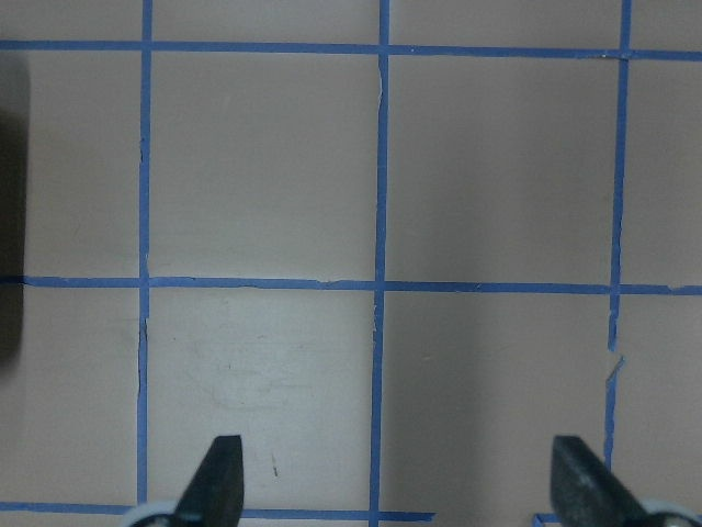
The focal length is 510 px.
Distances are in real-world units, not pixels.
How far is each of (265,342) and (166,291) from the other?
0.370 feet

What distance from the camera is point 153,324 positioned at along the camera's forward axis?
0.514m

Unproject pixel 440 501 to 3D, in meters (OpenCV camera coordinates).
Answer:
(0.087, 0.245, 0.520)

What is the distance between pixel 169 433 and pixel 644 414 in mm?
486

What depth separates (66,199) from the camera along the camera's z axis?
50.9 centimetres

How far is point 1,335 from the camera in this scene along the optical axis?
0.513 metres

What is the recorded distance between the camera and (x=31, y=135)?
506 millimetres

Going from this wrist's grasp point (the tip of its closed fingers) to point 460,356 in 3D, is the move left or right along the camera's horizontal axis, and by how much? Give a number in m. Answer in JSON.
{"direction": "right", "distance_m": 0.094}

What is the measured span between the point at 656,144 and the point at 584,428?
29.7cm

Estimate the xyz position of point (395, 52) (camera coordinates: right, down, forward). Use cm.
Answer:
(3.9, -21.0, 50.5)

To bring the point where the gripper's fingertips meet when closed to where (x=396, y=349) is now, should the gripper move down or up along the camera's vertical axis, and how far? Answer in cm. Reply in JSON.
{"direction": "down", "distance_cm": 3.0}

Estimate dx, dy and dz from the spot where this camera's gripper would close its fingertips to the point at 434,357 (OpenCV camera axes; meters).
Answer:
(0.068, 0.038, 0.355)

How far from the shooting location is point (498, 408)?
1.697 ft

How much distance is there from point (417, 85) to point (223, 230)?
0.795 feet

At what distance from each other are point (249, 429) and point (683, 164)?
0.515m

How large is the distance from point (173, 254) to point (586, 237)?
0.416 metres

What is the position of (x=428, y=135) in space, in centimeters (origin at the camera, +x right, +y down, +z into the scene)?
(7.3, -12.7, 50.8)

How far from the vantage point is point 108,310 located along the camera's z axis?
513 millimetres

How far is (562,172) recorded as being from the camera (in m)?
0.510

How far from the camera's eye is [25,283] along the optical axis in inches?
20.15

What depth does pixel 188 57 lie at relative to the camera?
50.5cm

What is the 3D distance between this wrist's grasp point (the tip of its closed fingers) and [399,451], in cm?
38.4
